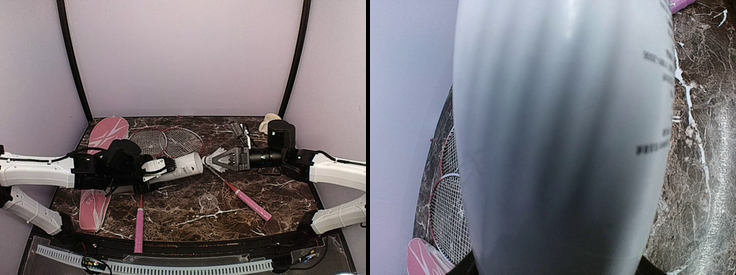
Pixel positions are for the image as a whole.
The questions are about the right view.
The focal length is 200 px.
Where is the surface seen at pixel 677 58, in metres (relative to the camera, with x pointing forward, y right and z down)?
(0.223, 0.186, -0.115)

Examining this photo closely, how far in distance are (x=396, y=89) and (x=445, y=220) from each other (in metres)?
0.385

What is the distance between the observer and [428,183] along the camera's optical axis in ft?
1.528

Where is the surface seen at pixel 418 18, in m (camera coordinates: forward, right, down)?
(0.436, -0.401, -0.370)

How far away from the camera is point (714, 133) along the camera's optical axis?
175mm

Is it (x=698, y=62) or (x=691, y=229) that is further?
(x=698, y=62)

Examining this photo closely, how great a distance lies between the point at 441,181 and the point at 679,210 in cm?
46.5

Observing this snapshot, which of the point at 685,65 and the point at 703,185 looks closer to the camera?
the point at 703,185

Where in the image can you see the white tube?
(565, 143)

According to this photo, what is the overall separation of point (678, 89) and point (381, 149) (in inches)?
26.49

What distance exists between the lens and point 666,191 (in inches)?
7.54

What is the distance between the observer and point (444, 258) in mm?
339

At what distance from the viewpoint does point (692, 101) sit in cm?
20.0

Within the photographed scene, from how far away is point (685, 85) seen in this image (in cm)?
21.0

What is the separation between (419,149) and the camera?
51.0 centimetres

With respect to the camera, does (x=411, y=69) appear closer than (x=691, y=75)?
No

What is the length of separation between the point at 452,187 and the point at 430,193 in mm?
126

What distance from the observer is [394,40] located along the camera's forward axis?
0.393 meters
